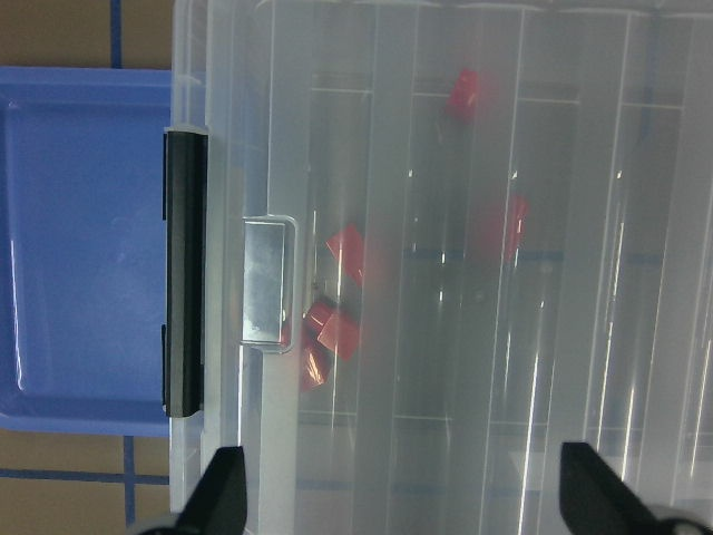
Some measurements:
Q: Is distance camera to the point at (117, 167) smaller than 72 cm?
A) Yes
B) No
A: A
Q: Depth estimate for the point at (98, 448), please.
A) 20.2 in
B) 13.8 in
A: A
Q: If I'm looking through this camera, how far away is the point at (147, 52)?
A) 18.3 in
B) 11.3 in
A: A
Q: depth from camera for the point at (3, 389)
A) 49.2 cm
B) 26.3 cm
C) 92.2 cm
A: A
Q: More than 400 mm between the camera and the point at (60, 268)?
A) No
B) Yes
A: B
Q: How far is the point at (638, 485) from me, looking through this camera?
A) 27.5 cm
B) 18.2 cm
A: A
